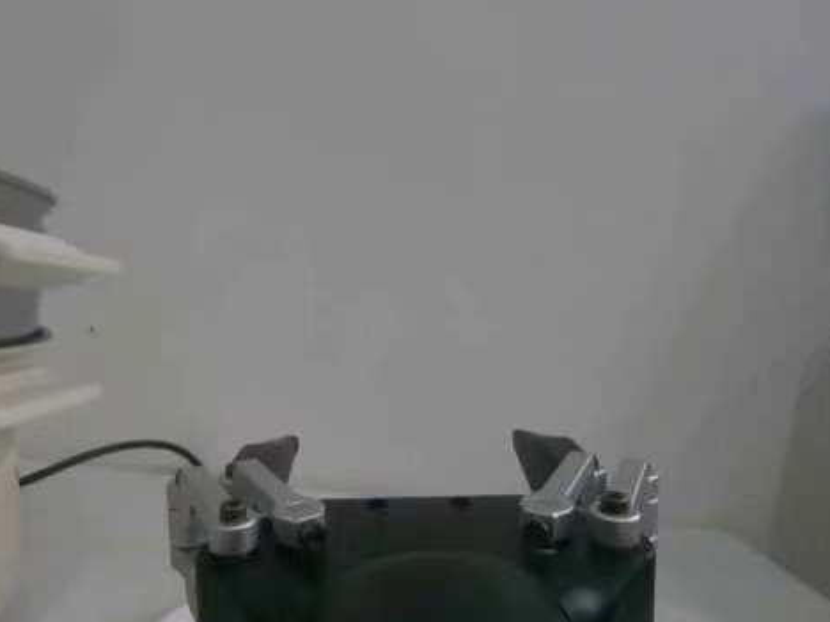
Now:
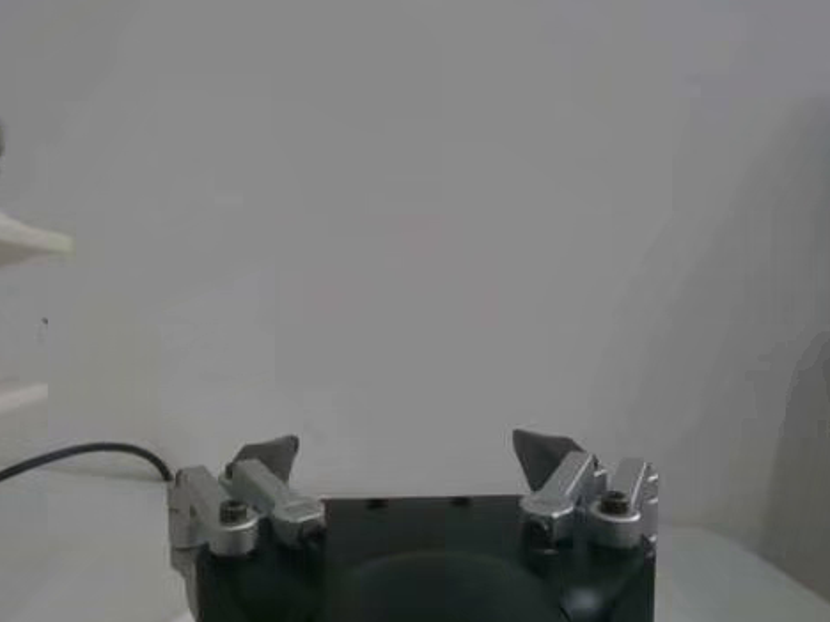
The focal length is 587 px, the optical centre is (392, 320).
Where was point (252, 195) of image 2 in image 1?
[276, 211]
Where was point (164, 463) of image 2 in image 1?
[197, 459]
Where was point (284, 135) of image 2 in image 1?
[305, 155]
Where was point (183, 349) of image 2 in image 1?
[213, 355]
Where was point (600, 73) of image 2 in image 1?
[604, 90]
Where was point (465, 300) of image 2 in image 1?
[476, 307]
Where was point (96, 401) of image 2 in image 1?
[134, 402]
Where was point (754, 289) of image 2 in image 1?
[758, 295]
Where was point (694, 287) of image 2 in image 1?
[698, 294]
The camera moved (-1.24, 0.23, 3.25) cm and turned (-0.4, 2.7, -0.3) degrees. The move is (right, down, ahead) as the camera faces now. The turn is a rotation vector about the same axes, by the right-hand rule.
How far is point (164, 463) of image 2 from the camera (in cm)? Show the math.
In image 1: (197, 459)
Lens distortion: small
With the camera's turn undone = (197, 459) rotated by (0.4, -2.7, 0.3) degrees = (165, 456)
Shift in y = 456 − 463 = -7 px, too small to triangulate
Depth ≈ 50.6 cm
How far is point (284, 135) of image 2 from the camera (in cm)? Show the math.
In image 1: (305, 155)
Lens distortion: small
With the camera's turn undone = (305, 155) rotated by (0.4, -2.7, 0.3) degrees = (277, 149)
Shift in y = 149 − 135 = 14 px
Pixels from centre = 149 − 320 = -171 px
Depth = (focal length × move down − pixels from centre × move ahead) ÷ shift = (587 × 0.23 − (-171) × 3.25) ÷ 14 = (135.01 − (-555.75)) ÷ 14 = 690.76 ÷ 14 = 49.3 cm
